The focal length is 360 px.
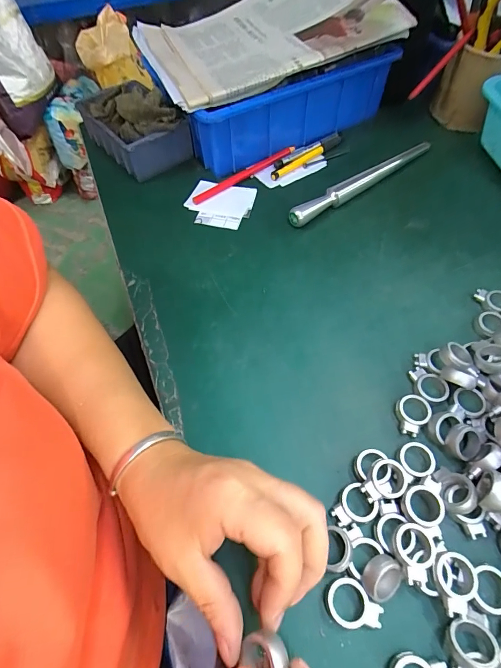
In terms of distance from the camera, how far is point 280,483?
19.9cm

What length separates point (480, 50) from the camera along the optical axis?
1.419 feet

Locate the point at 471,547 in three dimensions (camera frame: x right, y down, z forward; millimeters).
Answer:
(153, 147, 246)

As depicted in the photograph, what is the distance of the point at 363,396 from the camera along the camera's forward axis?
0.305m

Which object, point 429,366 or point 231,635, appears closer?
point 231,635

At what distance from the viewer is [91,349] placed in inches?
10.24

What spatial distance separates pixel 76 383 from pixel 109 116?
393 millimetres

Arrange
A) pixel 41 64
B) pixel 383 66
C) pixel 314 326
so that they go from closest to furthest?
pixel 314 326 < pixel 383 66 < pixel 41 64

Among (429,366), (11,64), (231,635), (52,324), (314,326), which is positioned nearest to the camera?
(231,635)

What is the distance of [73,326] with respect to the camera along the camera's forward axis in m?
0.259

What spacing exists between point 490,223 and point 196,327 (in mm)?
355

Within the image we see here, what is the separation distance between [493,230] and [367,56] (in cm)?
25.6

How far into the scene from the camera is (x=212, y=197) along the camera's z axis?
44.8 centimetres

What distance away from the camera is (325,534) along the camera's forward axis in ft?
0.619

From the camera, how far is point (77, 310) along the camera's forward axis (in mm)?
269

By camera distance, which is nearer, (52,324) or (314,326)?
(52,324)

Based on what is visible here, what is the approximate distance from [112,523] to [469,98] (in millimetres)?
619

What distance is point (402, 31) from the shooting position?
0.406 metres

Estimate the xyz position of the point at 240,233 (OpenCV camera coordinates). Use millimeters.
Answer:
(-12, -118, 419)

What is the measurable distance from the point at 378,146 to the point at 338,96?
0.089m

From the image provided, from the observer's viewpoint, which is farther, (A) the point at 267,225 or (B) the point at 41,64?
(B) the point at 41,64

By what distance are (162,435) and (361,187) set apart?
0.374 m

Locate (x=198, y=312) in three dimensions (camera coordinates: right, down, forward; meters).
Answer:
(-0.052, -0.021, 0.357)
